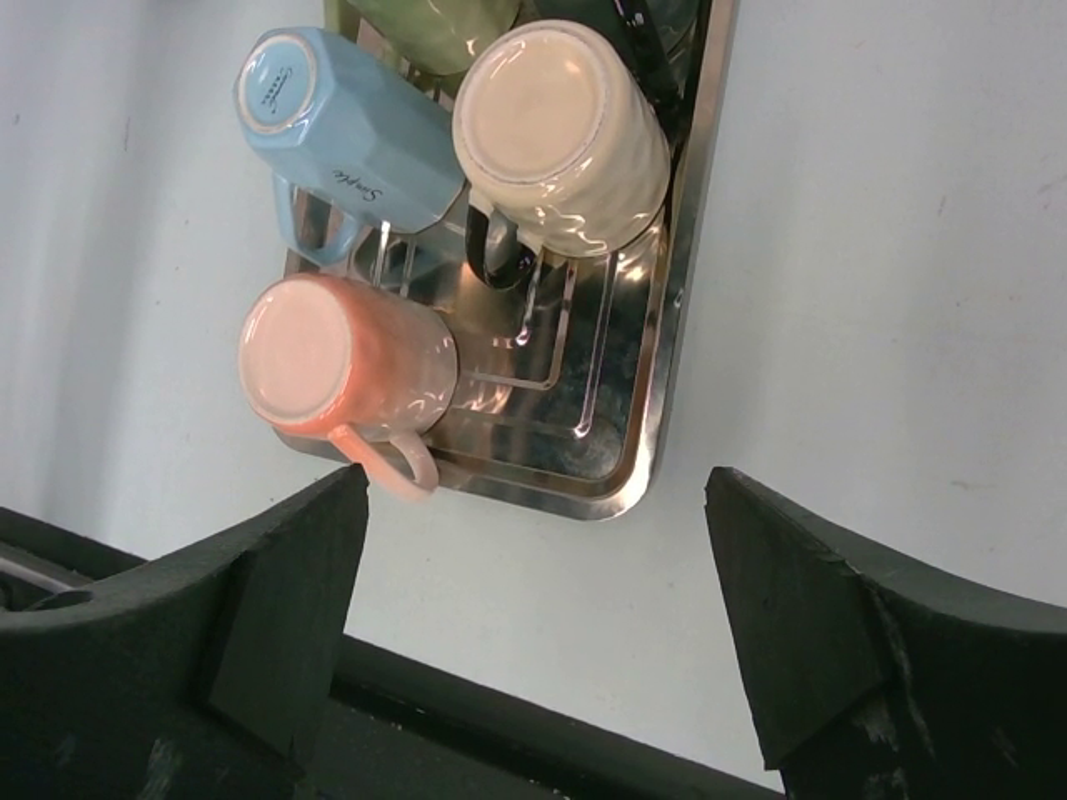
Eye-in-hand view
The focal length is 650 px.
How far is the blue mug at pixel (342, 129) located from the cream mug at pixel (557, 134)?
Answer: 10.6 cm
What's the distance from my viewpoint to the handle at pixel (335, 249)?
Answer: 39.9 cm
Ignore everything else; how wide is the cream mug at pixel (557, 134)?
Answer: 8.9 cm
